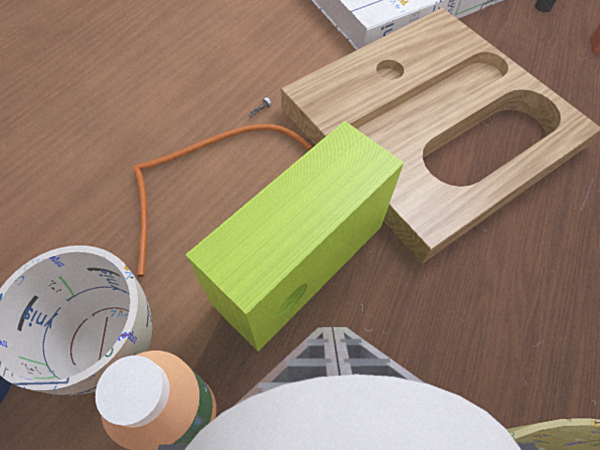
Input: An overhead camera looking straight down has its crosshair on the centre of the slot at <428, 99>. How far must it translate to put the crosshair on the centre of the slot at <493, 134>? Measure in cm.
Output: 6.3
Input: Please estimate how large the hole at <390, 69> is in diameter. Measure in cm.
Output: 2.6
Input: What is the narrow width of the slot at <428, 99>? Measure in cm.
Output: 3.5
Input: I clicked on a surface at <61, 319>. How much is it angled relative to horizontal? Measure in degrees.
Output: 73
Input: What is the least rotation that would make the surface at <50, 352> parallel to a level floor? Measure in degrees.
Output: 73
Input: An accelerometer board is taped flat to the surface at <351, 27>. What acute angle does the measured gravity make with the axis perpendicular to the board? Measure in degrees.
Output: 90
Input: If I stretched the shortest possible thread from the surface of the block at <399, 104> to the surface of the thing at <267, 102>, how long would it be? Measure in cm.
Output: 1.0
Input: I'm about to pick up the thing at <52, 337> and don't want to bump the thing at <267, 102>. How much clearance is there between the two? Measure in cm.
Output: 18.9
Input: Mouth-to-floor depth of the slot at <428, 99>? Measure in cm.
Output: 1.3
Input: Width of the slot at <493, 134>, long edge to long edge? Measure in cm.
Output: 5.3
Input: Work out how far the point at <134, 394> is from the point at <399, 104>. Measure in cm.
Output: 32.0
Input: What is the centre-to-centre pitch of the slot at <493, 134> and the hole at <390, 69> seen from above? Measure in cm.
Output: 11.0
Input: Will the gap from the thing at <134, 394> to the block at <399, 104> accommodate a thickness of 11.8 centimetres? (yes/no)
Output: yes
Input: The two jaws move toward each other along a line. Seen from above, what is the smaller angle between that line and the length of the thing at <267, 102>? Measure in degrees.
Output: 47
